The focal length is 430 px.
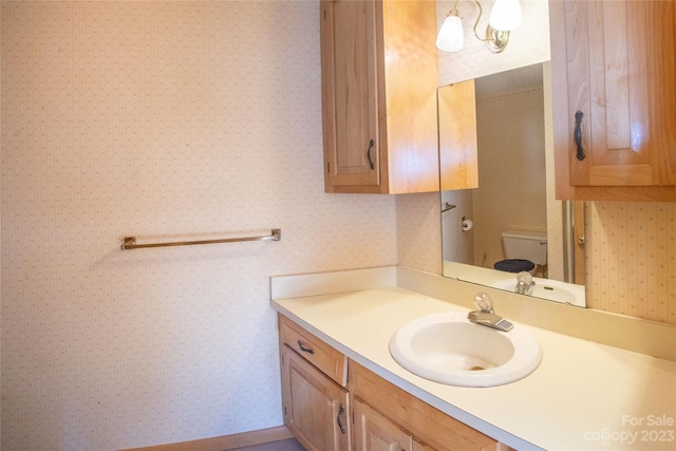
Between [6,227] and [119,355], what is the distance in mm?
724

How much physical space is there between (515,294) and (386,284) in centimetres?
78

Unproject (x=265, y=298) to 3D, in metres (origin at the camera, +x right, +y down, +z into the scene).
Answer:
(-0.36, 0.36, 2.11)

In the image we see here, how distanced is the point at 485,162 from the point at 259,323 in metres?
1.28

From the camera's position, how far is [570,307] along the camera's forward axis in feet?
4.53

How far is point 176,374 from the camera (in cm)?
200

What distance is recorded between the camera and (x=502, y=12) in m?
1.43

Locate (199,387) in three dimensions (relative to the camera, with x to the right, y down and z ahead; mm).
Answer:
(-658, 765, 2031)

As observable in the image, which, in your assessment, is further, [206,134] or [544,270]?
[206,134]

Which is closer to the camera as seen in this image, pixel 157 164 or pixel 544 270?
pixel 544 270

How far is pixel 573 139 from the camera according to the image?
104 cm

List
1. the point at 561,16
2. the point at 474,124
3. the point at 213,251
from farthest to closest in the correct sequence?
the point at 213,251, the point at 474,124, the point at 561,16

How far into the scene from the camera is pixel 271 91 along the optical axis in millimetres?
2092

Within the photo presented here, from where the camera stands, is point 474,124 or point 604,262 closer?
point 604,262

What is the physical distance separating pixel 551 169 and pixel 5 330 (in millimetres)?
2270

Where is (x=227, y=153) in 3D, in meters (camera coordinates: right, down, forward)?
(-0.52, -0.34, 2.03)

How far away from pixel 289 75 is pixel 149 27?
66 centimetres

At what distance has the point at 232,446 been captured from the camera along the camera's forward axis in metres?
2.07

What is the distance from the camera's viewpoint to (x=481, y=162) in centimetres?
171

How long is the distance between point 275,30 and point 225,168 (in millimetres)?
721

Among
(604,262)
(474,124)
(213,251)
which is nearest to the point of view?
(604,262)

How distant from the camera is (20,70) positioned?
182 cm

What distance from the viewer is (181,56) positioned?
6.48 feet
